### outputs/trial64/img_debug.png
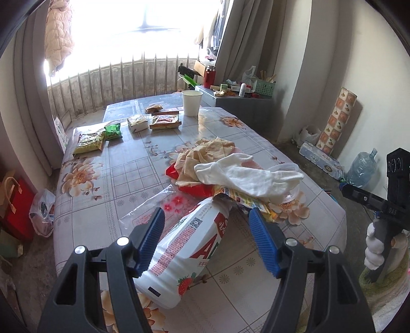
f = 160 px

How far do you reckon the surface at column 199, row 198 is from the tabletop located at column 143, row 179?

about 5.1in

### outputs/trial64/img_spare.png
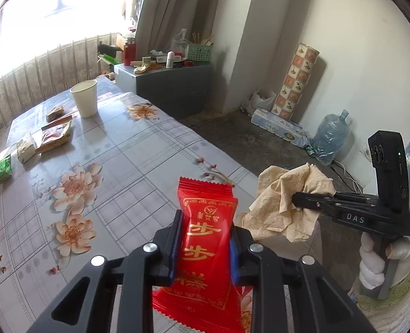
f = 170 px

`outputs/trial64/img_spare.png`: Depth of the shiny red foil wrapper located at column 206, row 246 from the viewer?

about 3.3in

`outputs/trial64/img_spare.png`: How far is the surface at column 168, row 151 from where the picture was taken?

about 12.4in

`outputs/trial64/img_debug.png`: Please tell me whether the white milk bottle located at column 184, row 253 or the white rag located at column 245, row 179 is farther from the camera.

the white rag

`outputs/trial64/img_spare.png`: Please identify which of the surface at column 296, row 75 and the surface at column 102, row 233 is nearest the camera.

the surface at column 102, row 233

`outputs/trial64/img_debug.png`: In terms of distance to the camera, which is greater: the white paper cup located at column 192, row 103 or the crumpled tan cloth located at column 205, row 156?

the white paper cup

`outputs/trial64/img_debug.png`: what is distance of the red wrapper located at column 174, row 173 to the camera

about 11.3in

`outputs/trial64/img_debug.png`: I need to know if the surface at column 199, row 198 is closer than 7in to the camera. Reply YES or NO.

NO

